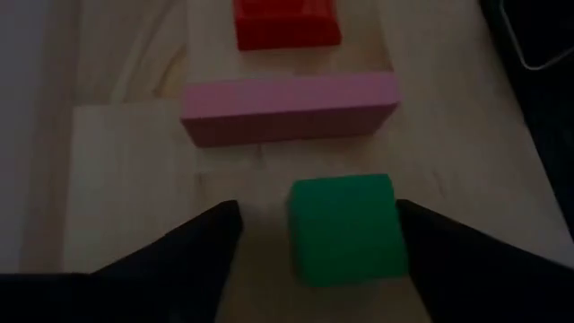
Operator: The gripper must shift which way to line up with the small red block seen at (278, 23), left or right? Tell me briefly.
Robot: Left!
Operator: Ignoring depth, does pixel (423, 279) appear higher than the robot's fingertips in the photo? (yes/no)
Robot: No.
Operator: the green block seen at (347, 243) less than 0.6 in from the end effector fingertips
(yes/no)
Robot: no
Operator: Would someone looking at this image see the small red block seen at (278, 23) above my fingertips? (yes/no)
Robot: Yes.
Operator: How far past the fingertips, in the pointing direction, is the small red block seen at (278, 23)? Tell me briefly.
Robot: Around 1.3 in to go.
